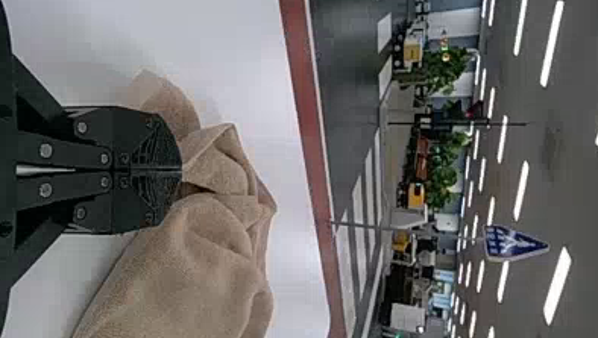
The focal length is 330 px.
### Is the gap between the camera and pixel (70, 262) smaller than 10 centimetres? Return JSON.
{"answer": false}

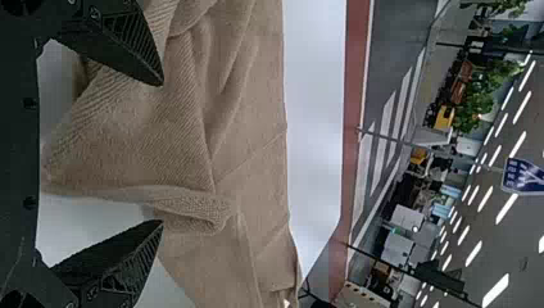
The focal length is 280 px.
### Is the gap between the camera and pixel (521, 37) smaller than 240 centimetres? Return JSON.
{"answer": false}

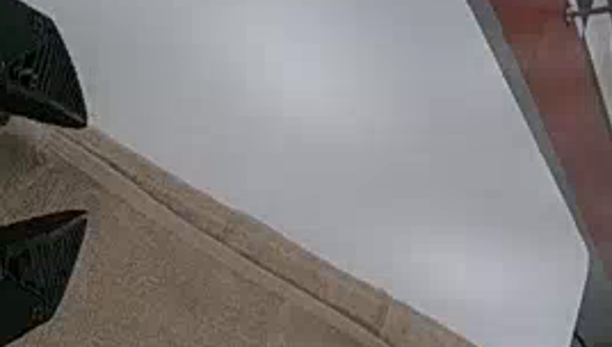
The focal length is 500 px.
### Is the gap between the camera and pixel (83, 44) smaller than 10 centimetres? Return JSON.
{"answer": false}

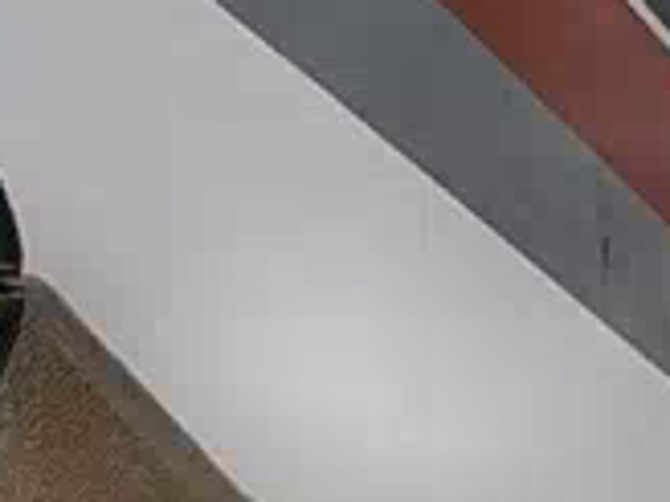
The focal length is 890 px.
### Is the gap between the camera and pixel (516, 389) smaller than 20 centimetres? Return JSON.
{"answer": false}

